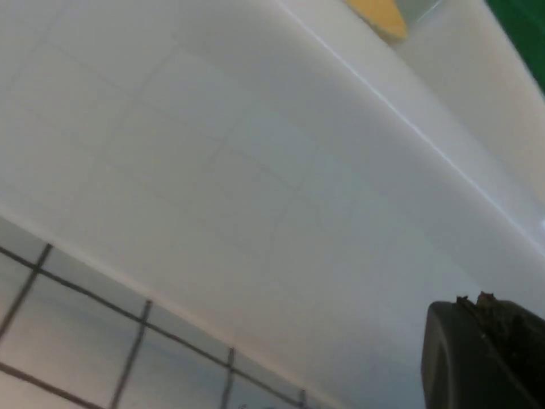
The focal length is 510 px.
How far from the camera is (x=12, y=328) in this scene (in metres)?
0.189

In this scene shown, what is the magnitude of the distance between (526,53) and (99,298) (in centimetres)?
65.8

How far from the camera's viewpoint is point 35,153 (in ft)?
0.610

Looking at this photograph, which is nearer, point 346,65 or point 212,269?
point 346,65

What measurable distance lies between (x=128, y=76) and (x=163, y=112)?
0.047ft

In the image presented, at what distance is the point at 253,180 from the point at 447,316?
85mm

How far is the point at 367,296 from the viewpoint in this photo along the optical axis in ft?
0.687

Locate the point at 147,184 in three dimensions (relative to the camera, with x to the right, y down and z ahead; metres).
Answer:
(-0.045, -0.007, 0.185)

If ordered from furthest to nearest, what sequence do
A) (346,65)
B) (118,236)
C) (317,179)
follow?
1. (118,236)
2. (317,179)
3. (346,65)

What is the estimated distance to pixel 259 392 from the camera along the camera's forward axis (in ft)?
0.837

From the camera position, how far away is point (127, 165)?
0.591 feet

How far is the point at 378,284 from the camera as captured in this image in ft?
0.659

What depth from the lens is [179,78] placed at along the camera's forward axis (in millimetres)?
148

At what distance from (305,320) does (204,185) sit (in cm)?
8.9

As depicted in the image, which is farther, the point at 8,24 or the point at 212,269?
the point at 212,269

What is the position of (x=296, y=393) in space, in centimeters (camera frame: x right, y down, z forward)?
(1.2, 9.9, 26.7)

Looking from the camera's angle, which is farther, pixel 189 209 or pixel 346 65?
pixel 189 209

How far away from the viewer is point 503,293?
0.555 ft

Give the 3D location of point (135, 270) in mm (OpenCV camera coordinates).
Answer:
(-61, 29, 228)

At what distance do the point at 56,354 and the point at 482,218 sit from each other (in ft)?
0.521

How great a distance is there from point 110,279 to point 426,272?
136 millimetres

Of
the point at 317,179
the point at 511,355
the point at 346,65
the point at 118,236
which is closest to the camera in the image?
the point at 511,355

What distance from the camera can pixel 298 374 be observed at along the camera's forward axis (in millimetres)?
270
